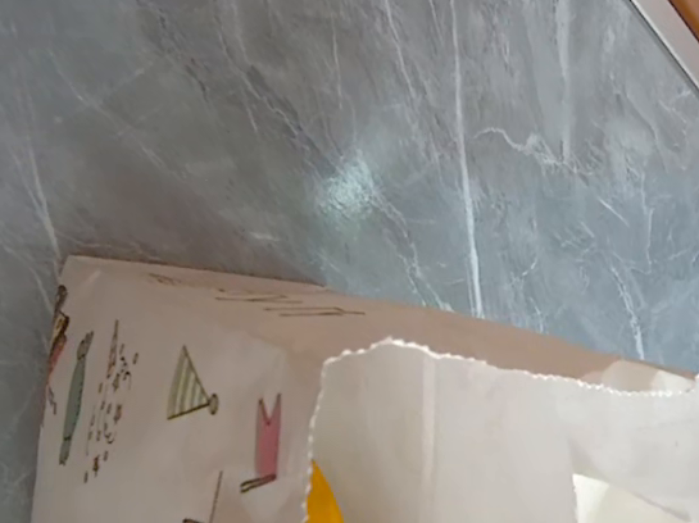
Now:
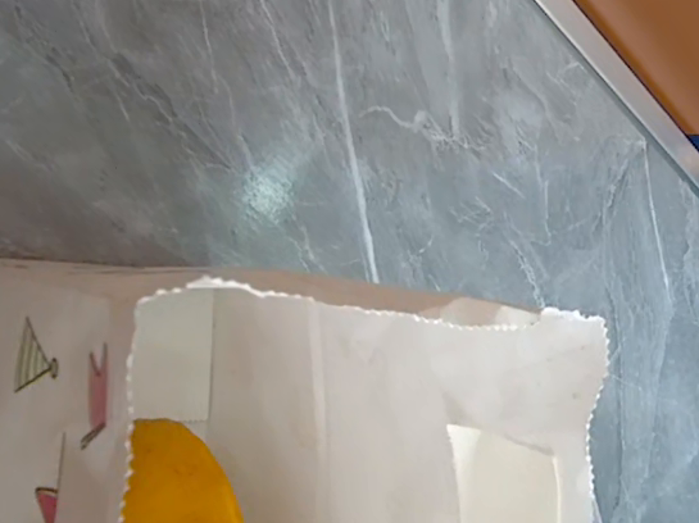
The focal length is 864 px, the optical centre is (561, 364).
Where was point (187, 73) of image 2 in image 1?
[315, 88]
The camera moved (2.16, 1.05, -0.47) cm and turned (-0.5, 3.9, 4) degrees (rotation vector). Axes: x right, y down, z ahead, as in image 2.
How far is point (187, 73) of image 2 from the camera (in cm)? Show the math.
In image 1: (315, 88)
Lens distortion: small, but non-square pixels can throw off triangulation
Estimated depth ~ 40.4 cm
